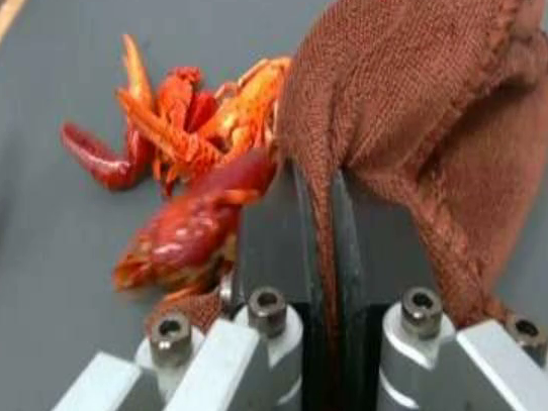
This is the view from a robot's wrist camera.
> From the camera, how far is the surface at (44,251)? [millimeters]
150 mm.
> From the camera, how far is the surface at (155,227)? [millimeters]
141 mm.
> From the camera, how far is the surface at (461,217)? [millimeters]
145 mm.
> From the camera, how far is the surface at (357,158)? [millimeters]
131 mm.
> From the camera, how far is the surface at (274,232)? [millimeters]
108 mm.
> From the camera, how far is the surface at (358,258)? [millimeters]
100 mm.
